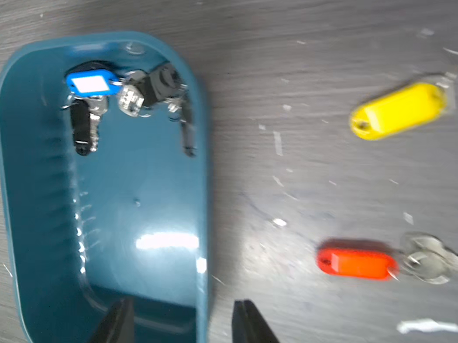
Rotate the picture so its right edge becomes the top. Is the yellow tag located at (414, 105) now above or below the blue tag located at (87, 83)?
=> above
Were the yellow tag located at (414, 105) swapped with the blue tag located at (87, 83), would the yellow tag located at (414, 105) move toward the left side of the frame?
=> yes
